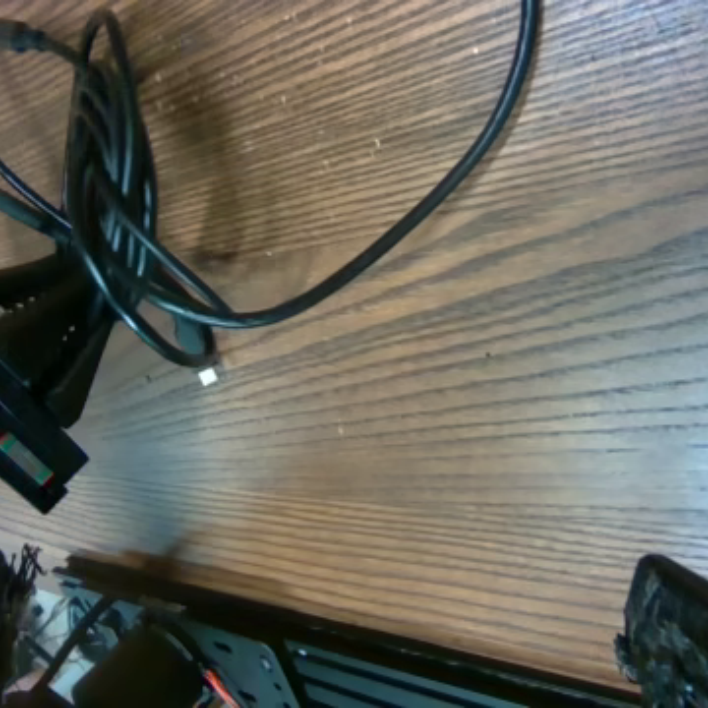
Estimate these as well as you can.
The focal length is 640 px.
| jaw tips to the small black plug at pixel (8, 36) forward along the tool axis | 0.23 meters |
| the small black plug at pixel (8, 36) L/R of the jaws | left |
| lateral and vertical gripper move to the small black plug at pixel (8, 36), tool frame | left by 0.14 meters, up by 0.08 meters |
